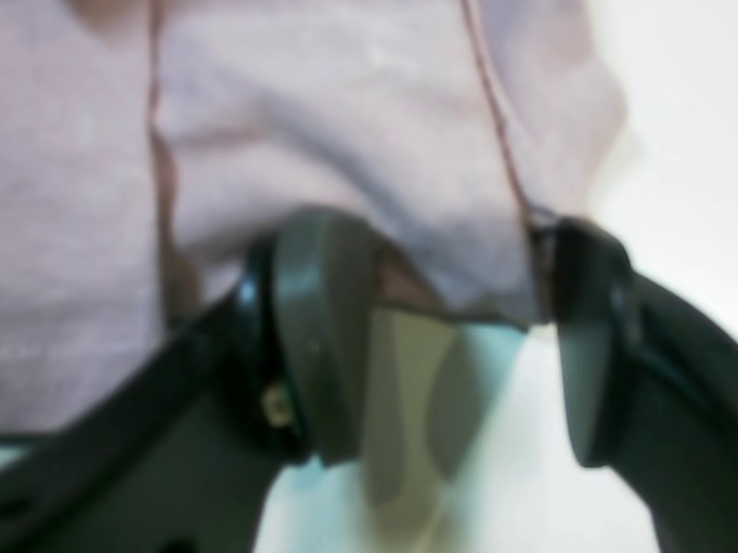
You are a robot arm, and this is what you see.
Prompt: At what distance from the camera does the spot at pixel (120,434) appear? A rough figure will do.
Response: 69 millimetres

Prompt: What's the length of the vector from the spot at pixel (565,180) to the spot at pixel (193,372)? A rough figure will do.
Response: 68 millimetres

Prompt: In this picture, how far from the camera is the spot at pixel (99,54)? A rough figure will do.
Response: 108 millimetres

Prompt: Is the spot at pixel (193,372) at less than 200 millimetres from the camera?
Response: Yes

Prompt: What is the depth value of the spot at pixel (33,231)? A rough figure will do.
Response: 106 millimetres

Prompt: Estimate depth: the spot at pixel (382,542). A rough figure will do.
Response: 115 millimetres

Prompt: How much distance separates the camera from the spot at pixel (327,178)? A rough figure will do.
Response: 106 millimetres

